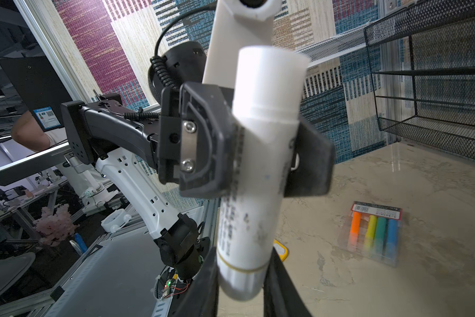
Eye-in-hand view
How big is the gap between the gripper tips and the white glue stick at column 272, row 68? Answer in cm. -> 8.6 cm
